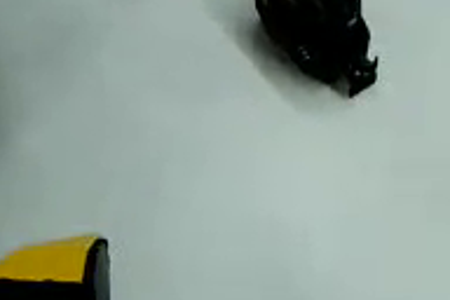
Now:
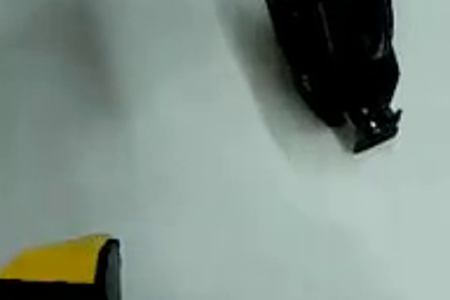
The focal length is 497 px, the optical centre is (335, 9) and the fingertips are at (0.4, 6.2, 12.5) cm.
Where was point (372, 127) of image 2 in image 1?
[358, 75]
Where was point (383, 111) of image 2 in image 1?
[363, 62]
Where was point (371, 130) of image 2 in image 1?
[357, 77]
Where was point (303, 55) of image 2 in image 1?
[297, 33]
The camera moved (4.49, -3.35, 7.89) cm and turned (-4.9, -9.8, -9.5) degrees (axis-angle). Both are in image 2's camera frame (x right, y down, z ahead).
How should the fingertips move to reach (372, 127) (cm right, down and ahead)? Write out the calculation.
Same point in image 1: (358, 75)
Lens distortion: small
With the camera's turn undone = (358, 75) rotated by (4.9, 9.8, 9.5) degrees = (436, 43)
Disparity in y = 43 - 127 = -84 px
Pixels from centre = 43 - 9 = 34 px
Depth = (focal length · move down - pixels from centre · move ahead) / disparity = (497 · (-3.35) - 34 · 7.89) / (-84) = (-1664.95 - 268.26) / (-84) = -1933.21 / (-84) = 23.0 cm
Right of the camera = (x - centre x) · depth / focal length = (372 - 335) · 23.0 / 497 = 1.7 cm
Down from the camera = (y - centre y) · depth / focal length = (127 - 9) · 23.0 / 497 = 5.5 cm
From the fingertips = (right, down, depth) - fingertips = (1.7, 5.5, 23.0) - (0.4, 6.2, 12.5) = (1.3, -0.7, 10.5) cm
Would closing now pinch that exact spot? no
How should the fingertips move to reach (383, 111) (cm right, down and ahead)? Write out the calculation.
Same point in image 1: (363, 62)
Lens distortion: small
With the camera's turn undone = (363, 62) rotated by (4.9, 9.8, 9.5) degrees = (443, 31)
Disparity in y = 31 - 111 = -80 px
Pixels from centre = 31 - 9 = 22 px
Depth = (focal length · move down - pixels from centre · move ahead) / disparity = (497 · (-3.35) - 22 · 7.89) / (-80) = (-1664.95 - 173.58) / (-80) = -1838.53 / (-80) = 23.0 cm
Right of the camera = (x - centre x) · depth / focal length = (383 - 335) · 23.0 / 497 = 2.2 cm
Down from the camera = (y - centre y) · depth / focal length = (111 - 9) · 23.0 / 497 = 4.7 cm
From the fingertips = (right, down, depth) - fingertips = (2.2, 4.7, 23.0) - (0.4, 6.2, 12.5) = (1.8, -1.5, 10.5) cm
Would closing now pinch that exact spot? no
